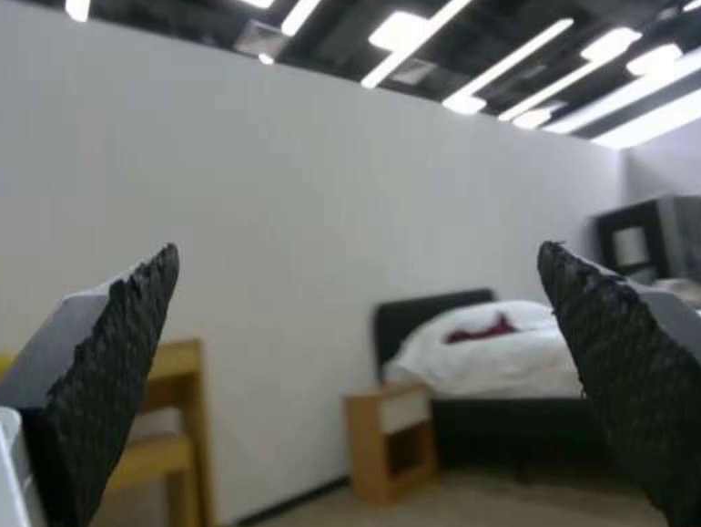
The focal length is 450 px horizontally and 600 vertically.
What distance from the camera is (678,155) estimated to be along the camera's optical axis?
572.8 centimetres

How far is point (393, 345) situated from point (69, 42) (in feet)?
7.840

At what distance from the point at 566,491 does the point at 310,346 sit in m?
1.482

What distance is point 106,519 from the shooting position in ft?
6.455

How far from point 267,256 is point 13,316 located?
1308 mm

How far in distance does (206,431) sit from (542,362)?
158.6 centimetres

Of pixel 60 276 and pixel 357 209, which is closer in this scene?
pixel 60 276

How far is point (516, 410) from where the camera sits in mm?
2302

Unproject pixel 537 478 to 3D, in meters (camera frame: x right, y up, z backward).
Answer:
(0.950, -0.820, -2.309)

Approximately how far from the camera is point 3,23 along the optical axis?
2.013m

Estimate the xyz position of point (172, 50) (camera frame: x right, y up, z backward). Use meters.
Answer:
(-1.036, 0.929, -2.521)

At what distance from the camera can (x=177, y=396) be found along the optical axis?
2.094 meters

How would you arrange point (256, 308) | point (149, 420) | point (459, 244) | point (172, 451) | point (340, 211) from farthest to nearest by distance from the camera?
point (459, 244) > point (340, 211) > point (256, 308) > point (149, 420) > point (172, 451)

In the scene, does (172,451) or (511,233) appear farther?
(511,233)

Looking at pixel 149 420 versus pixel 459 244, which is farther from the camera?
pixel 459 244

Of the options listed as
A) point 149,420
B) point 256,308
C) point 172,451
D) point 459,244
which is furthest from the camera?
point 459,244

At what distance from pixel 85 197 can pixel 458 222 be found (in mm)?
2858

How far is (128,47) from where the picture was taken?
2387 mm

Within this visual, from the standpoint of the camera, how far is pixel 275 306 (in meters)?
2.693

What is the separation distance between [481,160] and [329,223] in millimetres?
1911

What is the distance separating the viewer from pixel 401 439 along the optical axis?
251.3 cm

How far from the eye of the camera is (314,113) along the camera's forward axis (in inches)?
123.64

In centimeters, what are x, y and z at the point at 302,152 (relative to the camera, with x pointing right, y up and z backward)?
(-32.8, 56.6, -301.9)
